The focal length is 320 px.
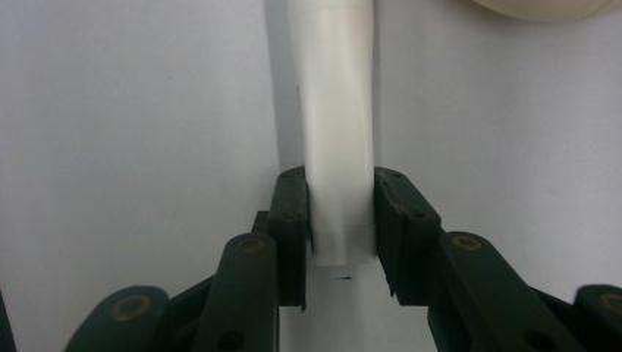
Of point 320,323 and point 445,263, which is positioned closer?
point 445,263

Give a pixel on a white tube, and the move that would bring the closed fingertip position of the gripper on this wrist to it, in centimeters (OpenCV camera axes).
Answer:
[335, 147], offset (-0.2, -1.6, -2.8)

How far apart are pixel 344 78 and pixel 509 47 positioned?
0.06 meters

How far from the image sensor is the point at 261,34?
0.10m

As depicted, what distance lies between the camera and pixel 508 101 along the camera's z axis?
10.6 centimetres

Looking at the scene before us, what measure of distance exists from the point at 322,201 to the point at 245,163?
0.108ft

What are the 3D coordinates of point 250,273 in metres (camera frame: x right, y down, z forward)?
(-0.011, 0.019, 0.061)

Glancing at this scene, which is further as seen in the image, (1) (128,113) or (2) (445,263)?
(1) (128,113)

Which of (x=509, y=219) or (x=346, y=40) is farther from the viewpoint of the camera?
(x=509, y=219)

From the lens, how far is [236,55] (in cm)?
10.1

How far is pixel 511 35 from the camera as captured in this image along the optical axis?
103 millimetres

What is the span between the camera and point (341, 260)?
89mm

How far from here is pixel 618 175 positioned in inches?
4.33

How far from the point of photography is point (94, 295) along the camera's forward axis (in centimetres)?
11.0

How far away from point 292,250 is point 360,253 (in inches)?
1.00

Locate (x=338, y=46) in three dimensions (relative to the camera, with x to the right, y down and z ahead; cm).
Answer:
(0.7, -3.3, 8.0)

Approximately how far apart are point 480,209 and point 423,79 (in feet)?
0.16

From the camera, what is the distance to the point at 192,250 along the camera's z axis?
0.11 meters
